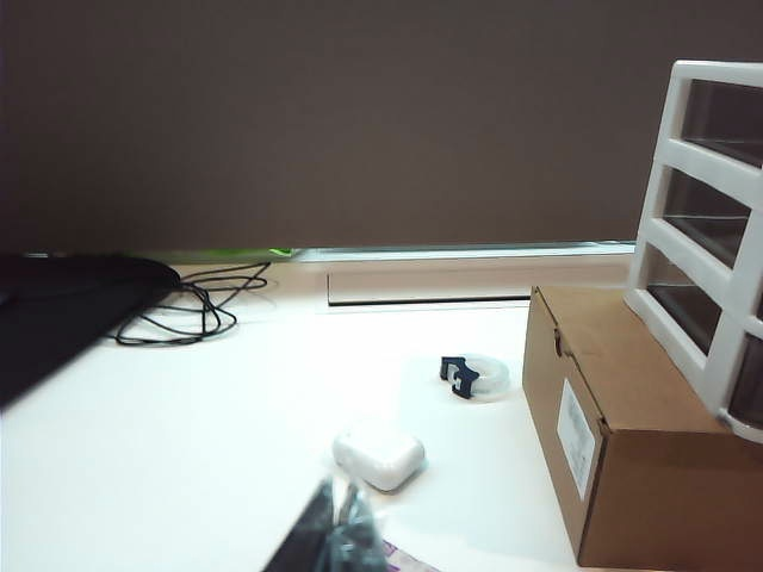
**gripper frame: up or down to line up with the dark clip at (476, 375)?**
Down.

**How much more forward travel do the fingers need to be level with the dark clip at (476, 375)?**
27.5cm.

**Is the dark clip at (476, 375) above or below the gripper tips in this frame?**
Above.

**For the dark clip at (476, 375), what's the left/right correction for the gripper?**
7.3cm to the right.

